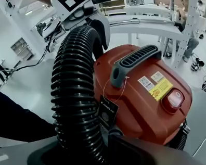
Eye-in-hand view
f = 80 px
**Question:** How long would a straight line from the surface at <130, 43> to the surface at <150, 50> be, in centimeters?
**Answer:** 137cm.

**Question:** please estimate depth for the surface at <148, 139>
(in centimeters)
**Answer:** 12cm.

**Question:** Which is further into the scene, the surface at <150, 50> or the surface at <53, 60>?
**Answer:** The surface at <53, 60>.

